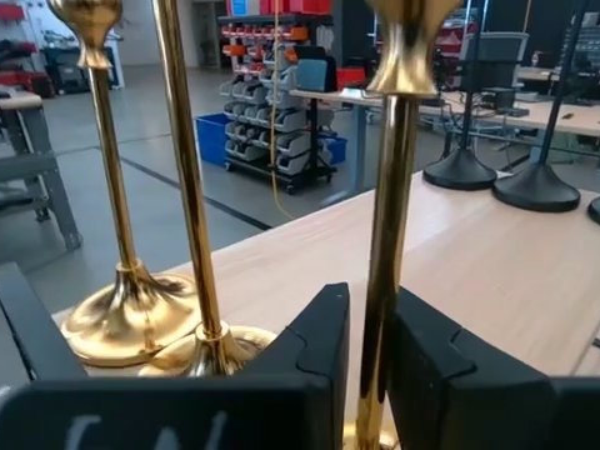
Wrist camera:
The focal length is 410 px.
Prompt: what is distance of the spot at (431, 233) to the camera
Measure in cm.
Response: 27cm

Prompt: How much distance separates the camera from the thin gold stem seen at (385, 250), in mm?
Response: 76mm

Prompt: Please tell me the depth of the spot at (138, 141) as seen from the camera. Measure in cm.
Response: 436cm

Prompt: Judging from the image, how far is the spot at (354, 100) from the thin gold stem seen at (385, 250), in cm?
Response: 231cm

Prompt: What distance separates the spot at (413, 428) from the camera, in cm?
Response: 7cm

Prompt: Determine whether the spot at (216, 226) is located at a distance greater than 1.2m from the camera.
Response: yes

